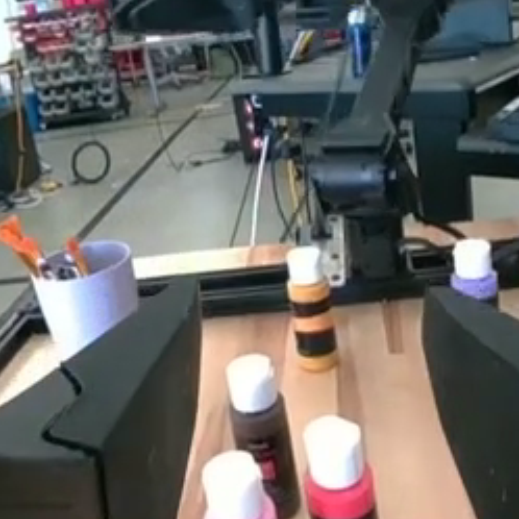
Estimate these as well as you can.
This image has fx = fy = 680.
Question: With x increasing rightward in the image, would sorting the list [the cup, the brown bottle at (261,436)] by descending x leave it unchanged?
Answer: no

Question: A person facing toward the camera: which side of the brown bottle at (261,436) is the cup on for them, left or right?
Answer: right

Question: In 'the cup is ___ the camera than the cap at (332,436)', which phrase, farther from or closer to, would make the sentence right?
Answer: farther from

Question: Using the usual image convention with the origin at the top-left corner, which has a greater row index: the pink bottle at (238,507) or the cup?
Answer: the pink bottle

